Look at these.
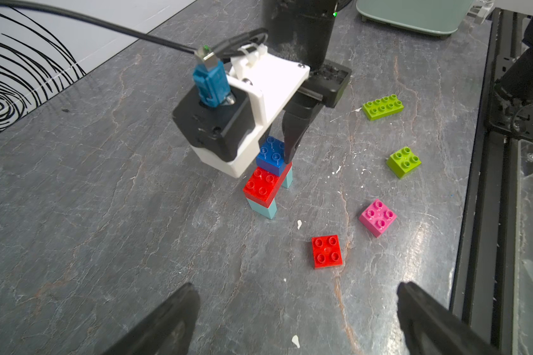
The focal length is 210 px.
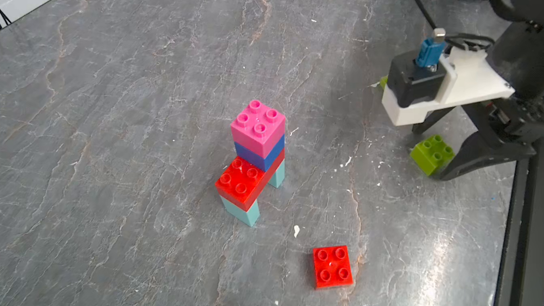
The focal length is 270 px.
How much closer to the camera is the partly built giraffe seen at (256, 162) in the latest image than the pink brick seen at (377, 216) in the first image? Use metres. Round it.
0.04
